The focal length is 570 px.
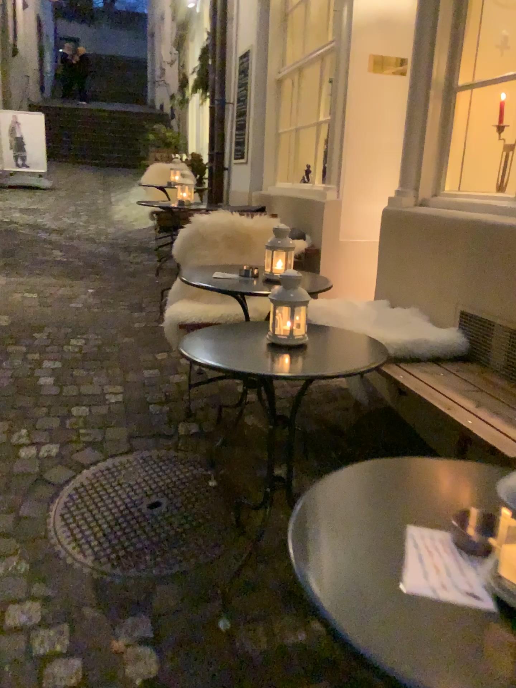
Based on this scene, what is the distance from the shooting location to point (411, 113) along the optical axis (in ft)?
8.51

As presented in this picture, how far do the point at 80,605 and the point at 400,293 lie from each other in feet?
6.03

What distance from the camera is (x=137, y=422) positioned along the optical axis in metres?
2.59

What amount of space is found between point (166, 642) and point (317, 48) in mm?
4157

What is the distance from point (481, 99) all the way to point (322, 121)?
5.93 feet

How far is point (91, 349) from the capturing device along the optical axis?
3266 mm

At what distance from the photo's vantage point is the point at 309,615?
5.31ft

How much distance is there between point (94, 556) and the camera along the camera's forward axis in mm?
1814

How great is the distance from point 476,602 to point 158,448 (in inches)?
72.7

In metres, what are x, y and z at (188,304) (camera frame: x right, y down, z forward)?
(-0.31, -0.15, 2.59)

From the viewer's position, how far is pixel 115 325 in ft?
12.0

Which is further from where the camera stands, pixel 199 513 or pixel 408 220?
pixel 408 220

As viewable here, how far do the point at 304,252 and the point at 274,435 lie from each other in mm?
1801

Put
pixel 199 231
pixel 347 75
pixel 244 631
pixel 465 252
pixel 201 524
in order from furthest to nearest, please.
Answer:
1. pixel 347 75
2. pixel 199 231
3. pixel 465 252
4. pixel 201 524
5. pixel 244 631

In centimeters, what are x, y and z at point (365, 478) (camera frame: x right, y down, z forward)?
(19, 24, 98)

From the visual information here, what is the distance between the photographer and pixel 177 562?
1.82 meters

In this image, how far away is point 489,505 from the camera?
2.97 ft

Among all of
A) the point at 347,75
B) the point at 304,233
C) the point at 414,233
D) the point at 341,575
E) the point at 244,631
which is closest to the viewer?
the point at 341,575

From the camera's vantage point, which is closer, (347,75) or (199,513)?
(199,513)

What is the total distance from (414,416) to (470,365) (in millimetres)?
438

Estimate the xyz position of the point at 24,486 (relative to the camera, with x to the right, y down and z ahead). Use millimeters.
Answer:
(-854, 551, 2100)

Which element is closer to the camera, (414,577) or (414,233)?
(414,577)

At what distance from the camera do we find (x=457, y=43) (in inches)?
97.9
